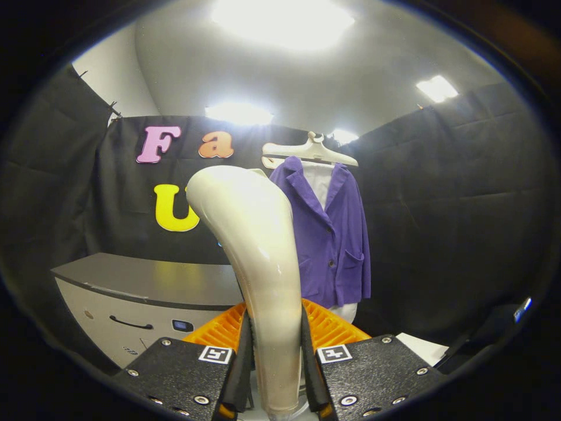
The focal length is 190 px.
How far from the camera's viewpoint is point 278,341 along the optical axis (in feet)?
0.304

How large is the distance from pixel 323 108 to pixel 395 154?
6.353 ft

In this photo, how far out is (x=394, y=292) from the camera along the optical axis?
0.805 m

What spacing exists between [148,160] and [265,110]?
221.0 centimetres

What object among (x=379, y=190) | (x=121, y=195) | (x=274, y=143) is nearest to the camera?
(x=121, y=195)

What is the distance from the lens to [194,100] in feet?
6.808

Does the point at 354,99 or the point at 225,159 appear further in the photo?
the point at 354,99

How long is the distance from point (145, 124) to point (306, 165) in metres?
1.081

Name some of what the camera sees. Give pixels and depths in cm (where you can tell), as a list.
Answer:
- hanger (312, 151)
- steamer handle (261, 245): 11.3 cm
- purple jacket (331, 233): 55.1 cm

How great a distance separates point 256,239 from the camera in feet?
0.374

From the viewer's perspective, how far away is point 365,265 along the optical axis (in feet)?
1.909

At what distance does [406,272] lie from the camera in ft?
2.556

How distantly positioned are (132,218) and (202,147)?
644mm

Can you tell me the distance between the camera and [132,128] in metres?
0.823

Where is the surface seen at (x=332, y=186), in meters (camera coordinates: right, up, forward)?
(0.173, 0.090, 0.612)

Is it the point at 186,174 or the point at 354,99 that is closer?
the point at 186,174

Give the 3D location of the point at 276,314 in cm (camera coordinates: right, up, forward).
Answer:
(-0.2, -7.3, 10.1)

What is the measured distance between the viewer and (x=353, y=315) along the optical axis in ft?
1.799
